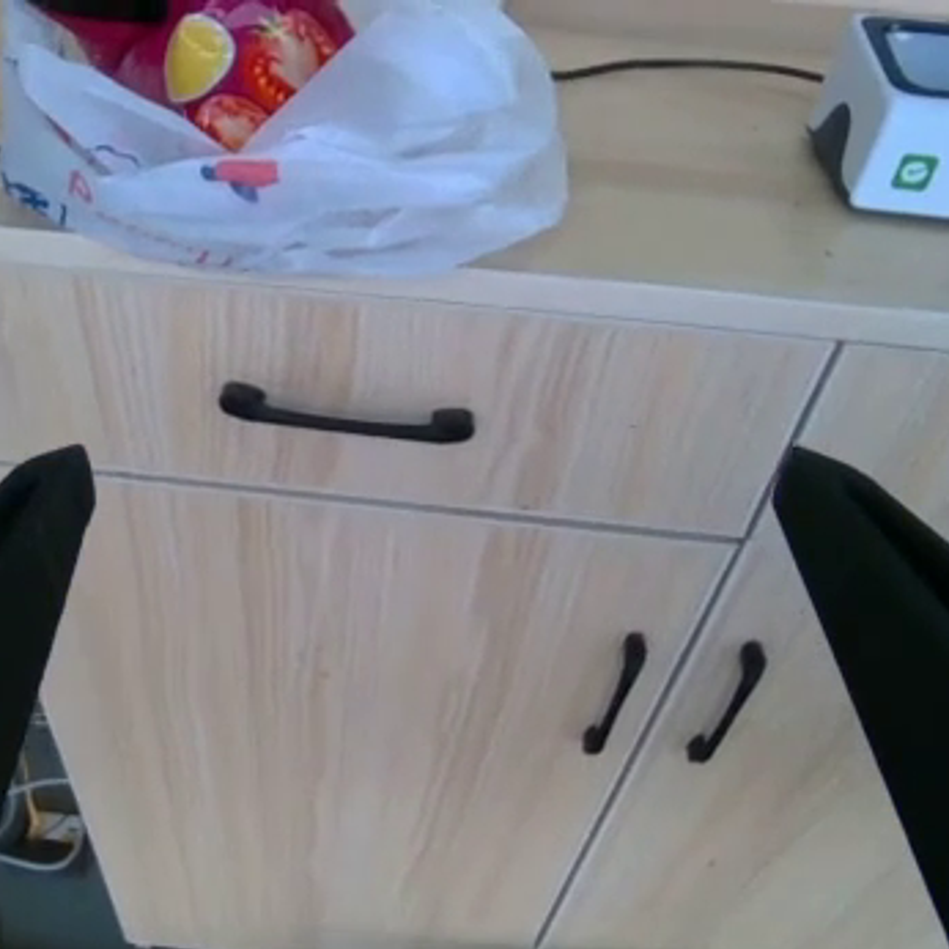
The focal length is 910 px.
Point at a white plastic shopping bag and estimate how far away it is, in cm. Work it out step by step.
Pixel: (396, 176)
Edges: (4, 138), (560, 138)
Apparent span = 560 - 4 = 556 px
Actual span ≈ 23.9 cm
Depth = focal length * actual span / apparent span = 910 * 23.9 / 556 = 39.1 cm
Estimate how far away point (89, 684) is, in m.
0.68
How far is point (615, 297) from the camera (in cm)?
41.1
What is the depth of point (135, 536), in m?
0.56
